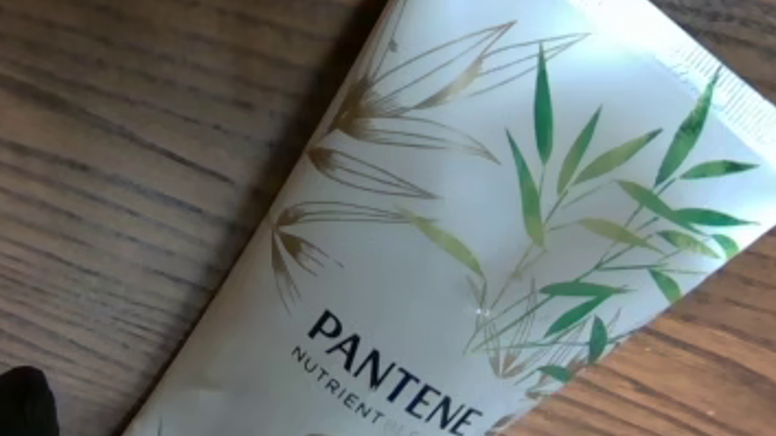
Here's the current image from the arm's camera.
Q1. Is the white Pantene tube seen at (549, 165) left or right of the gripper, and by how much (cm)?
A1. Probably 2.2 cm right.

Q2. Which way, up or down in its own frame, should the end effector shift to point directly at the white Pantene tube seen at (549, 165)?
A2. You'd move up.

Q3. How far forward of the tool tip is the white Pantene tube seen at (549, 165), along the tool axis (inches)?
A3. Something like 1.0 in.

